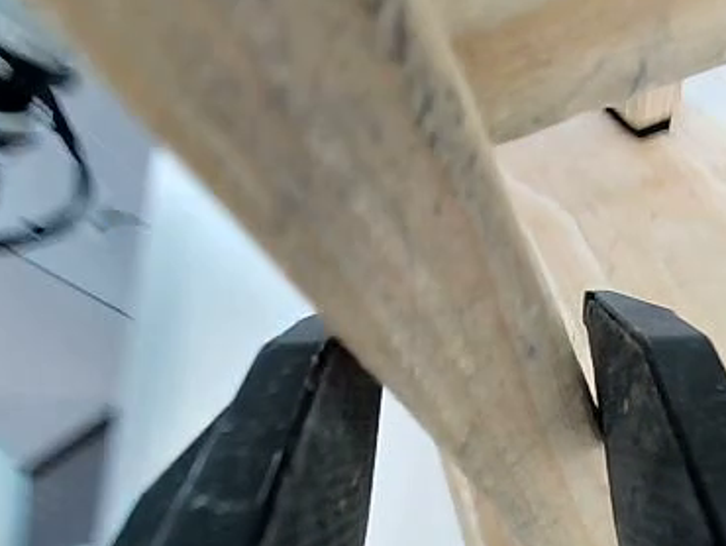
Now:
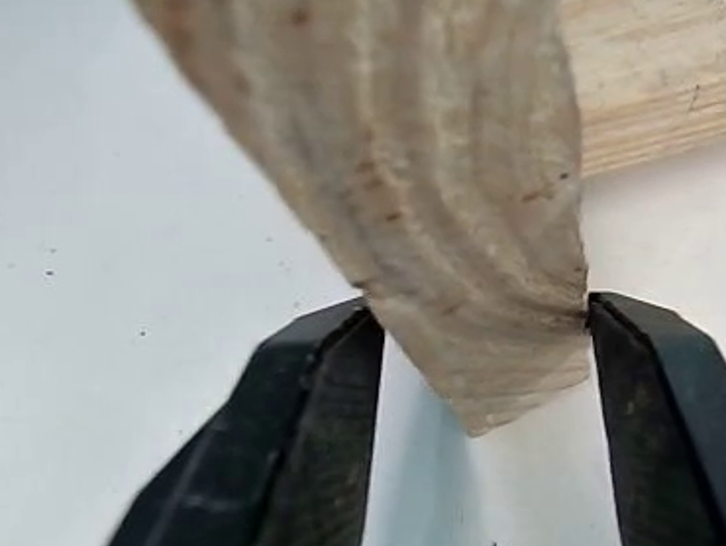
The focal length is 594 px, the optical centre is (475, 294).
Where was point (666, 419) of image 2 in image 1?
on the gripper
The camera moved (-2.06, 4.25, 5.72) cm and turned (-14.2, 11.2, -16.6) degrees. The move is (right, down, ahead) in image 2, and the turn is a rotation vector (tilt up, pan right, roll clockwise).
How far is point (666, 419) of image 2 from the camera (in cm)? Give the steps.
Match in image 1: it moves with the camera, so can't triangulate
Estimated depth ≈ 6.5 cm
